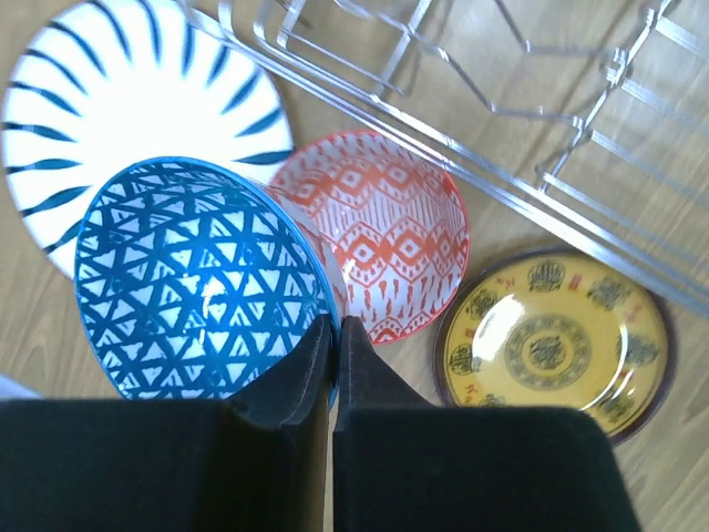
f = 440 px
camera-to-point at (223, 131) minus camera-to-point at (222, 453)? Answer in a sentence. The point at (223, 131) is more remote from the camera than the point at (222, 453) by 24.4 centimeters.
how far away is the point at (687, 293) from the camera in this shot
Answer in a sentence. The distance from the camera to the point at (687, 293) is 27.5 centimeters.
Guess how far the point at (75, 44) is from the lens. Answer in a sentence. The point at (75, 44) is at a depth of 27.3 centimeters.
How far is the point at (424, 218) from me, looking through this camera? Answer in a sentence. From where the picture was taken, the point at (424, 218) is about 26.6 centimeters away.
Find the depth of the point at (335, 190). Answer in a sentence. The distance from the camera to the point at (335, 190) is 27.0 centimeters.
